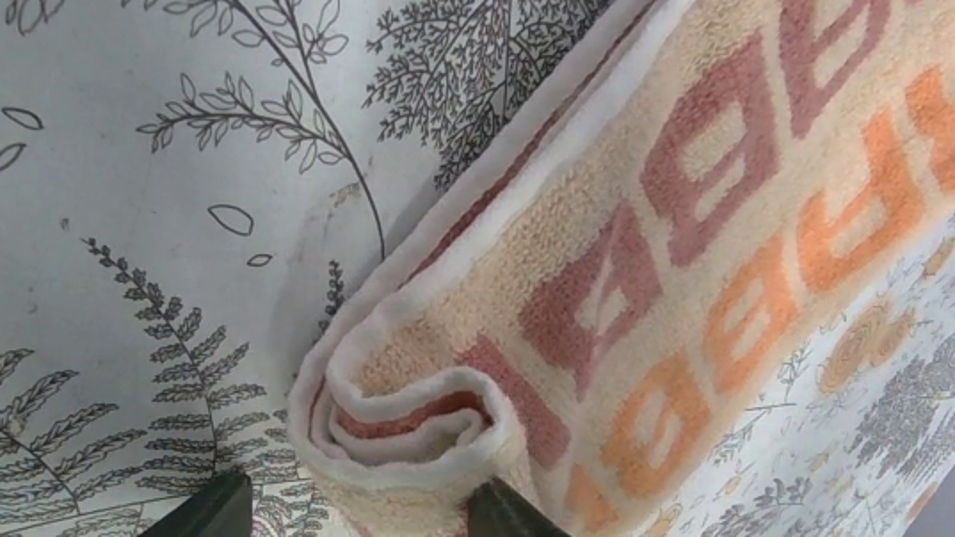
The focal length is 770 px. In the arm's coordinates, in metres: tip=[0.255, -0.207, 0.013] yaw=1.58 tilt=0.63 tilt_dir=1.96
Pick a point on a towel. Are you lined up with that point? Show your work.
Towel: pixel (795, 95)
Where the gripper would land if lowered straight down: (354, 486)
Error right in the picture ≈ 0.119 m
Error up in the picture ≈ 0.056 m
Picture right, in the arm's axes = (cos(yaw), sin(yaw)) = (cos(1.58), sin(1.58)) = (-0.009, 1.000)
Picture up, in the arm's axes = (-sin(yaw), cos(yaw)) = (-1.000, -0.009)
Move = error right · picture right + error up · picture up = 0.119 · (-0.009, 1.000) + 0.056 · (-1.000, -0.009) = (-0.057, 0.118) m
Goal = tip + move = (0.255, -0.207) + (-0.057, 0.118) = (0.198, -0.089) m
Length of the move = √((-0.057)² + 0.118²) = 0.131 m
Lined up (within 0.02 m)? 0.131 ≥ 0.02, so no
